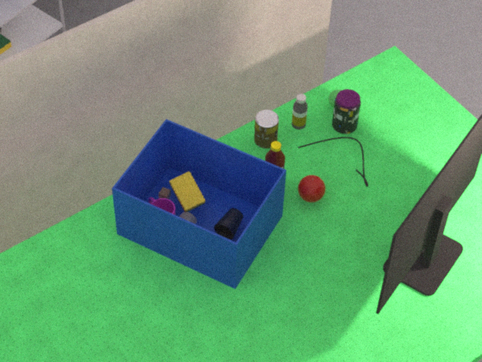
**Question:** How far back from the lens is the can at column 266, row 128?
**Answer:** Approx. 340 cm

**Question:** How far back from the lens is the point at column 187, row 161?
**Answer:** Approx. 334 cm

**Question:** How far back from the lens is the point at column 185, row 173?
**Answer:** Approx. 326 cm

